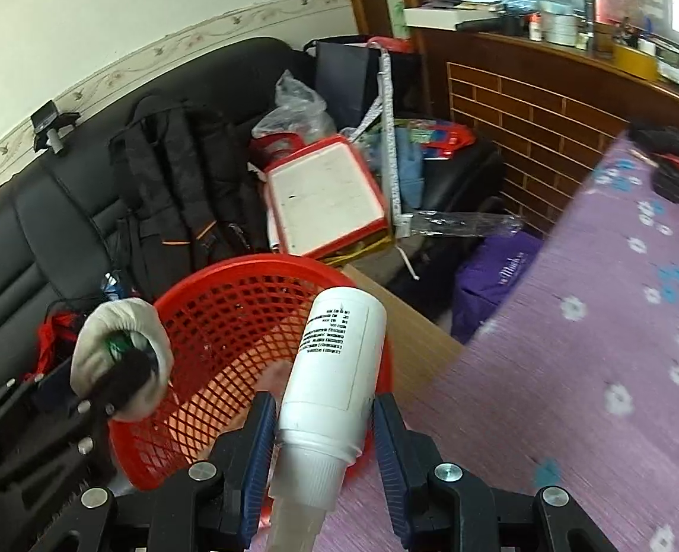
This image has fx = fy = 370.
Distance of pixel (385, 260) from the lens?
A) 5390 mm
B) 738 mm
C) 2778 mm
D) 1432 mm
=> B) 738 mm
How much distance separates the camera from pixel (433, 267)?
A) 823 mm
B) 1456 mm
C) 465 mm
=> A) 823 mm
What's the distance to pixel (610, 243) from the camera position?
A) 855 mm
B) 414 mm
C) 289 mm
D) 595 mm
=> C) 289 mm
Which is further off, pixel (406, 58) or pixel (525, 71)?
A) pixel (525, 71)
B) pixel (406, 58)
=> B) pixel (406, 58)
